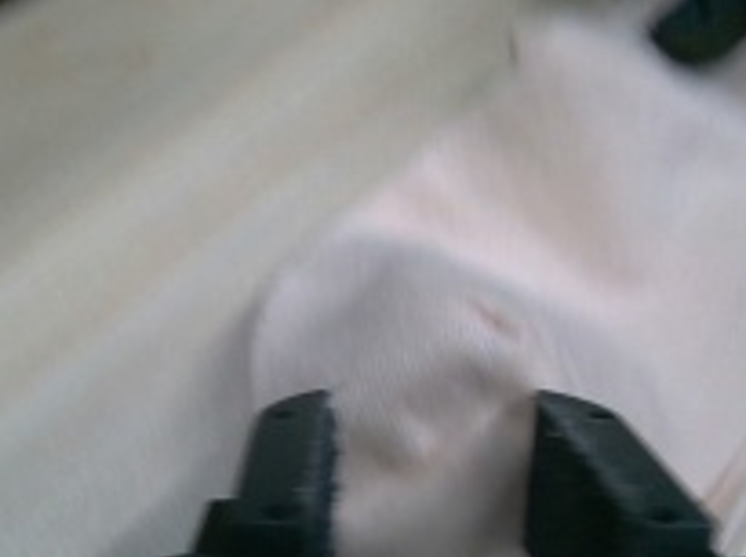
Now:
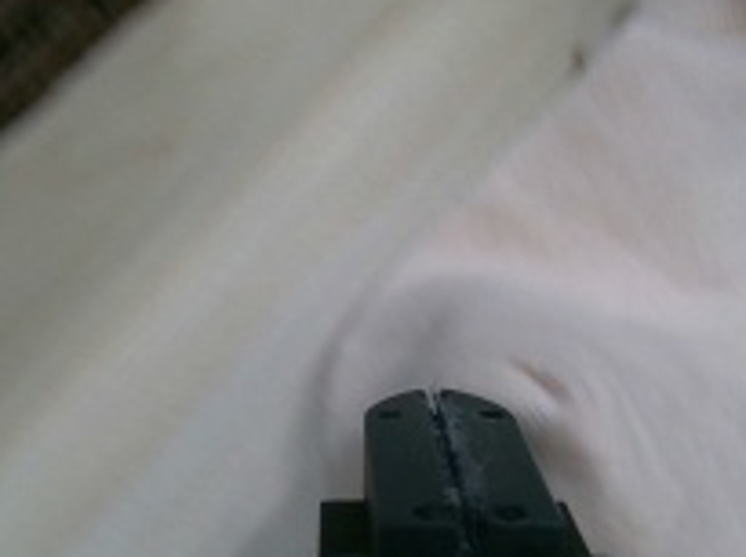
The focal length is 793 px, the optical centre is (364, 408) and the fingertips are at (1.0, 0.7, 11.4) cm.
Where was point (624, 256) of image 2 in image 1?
[542, 243]
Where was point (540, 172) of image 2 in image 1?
[467, 160]
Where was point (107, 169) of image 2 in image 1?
[86, 65]
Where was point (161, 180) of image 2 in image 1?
[139, 84]
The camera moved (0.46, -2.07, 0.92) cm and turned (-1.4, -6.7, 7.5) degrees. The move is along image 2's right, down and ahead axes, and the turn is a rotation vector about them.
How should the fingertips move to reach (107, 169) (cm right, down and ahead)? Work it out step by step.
Match in image 1: (86, 65)
Lens distortion: small
Corrected for the turn = (86, 65) rotated by (1.4, 6.7, -7.5) degrees = (142, 87)
Disparity in y = 87 - 169 = -82 px
Pixels from centre = 87 - 408 = -321 px
Depth = (focal length · move down - pixels from centre · move ahead) / disparity = (793 · (-2.07) - (-321) · 0.92) / (-82) = (-1641.51 - (-295.32)) / (-82) = -1346.19 / (-82) = 16.4 cm
Right of the camera = (x - centre x) · depth / focal length = (107 - 364) · 16.4 / 793 = -5.3 cm
Down from the camera = (y - centre y) · depth / focal length = (169 - 408) · 16.4 / 793 = -4.9 cm
From the fingertips = (right, down, depth) - fingertips = (-5.3, -4.9, 16.4) - (1.0, 0.7, 11.4) = (-6.3, -5.6, 5.0) cm
Is that point where the fingertips would close? no
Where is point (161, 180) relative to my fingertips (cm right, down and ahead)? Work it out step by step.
Match in image 1: (139, 84)
Lens distortion: small
Corrected for the turn = (139, 84) rotated by (1.4, 6.7, -7.5) degrees = (194, 97)
Disparity in y = 97 - 180 = -83 px
Pixels from centre = 97 - 408 = -311 px
Depth = (focal length · move down - pixels from centre · move ahead) / disparity = (793 · (-2.07) - (-311) · 0.92) / (-83) = (-1641.51 - (-286.12)) / (-83) = -1355.39 / (-83) = 16.3 cm
Right of the camera = (x - centre x) · depth / focal length = (161 - 364) · 16.3 / 793 = -4.2 cm
Down from the camera = (y - centre y) · depth / focal length = (180 - 408) · 16.3 / 793 = -4.7 cm
From the fingertips = (right, down, depth) - fingertips = (-4.2, -4.7, 16.3) - (1.0, 0.7, 11.4) = (-5.2, -5.4, 4.9) cm
Is that point where the fingertips would close? no
